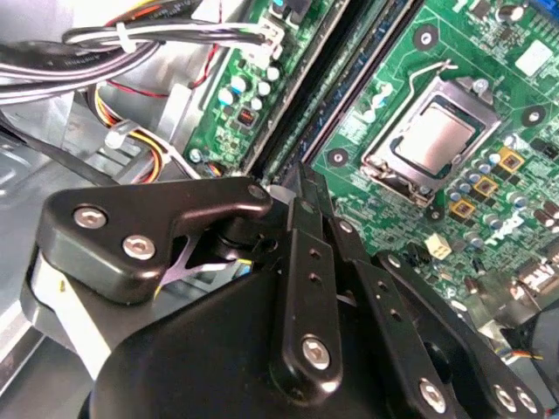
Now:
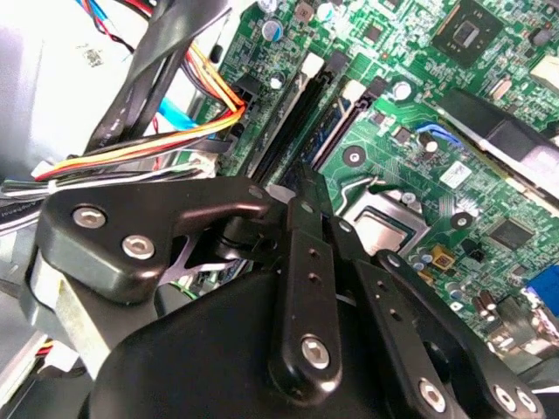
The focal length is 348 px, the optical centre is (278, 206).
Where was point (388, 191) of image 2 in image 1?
[459, 78]
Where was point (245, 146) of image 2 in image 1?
[311, 25]
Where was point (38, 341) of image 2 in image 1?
hidden
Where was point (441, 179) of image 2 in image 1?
[517, 64]
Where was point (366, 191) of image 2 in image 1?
[436, 78]
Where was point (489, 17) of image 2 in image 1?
out of view
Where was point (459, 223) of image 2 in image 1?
[531, 118]
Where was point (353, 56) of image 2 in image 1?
out of view
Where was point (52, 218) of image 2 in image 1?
on the gripper
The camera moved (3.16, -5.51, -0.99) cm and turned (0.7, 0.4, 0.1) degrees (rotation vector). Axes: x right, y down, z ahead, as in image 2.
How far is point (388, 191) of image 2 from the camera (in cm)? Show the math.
Same point in image 1: (459, 78)
Lens distortion: small
With the camera's turn undone = (459, 78) rotated by (-0.7, -0.4, -0.1) degrees = (455, 83)
Parallax in y = 83 - 191 = -108 px
Pixels from centre = 83 - 206 = -123 px
Depth = (focal length · move down - pixels from centre · move ahead) / parallax = (348 · (-5.51) - (-123) · (-0.99)) / (-108) = (-1917.48 - 121.77) / (-108) = -2039.25 / (-108) = 18.9 cm
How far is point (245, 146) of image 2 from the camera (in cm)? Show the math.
Same point in image 1: (311, 25)
Lens distortion: small
With the camera's turn undone = (311, 25) rotated by (-0.7, -0.4, -0.1) degrees = (308, 30)
Parallax in y = 30 - 146 = -116 px
Pixels from centre = 30 - 206 = -176 px
Depth = (focal length · move down - pixels from centre · move ahead) / parallax = (348 · (-5.51) - (-176) · (-0.99)) / (-116) = (-1917.48 - 174.24) / (-116) = -2091.72 / (-116) = 18.0 cm
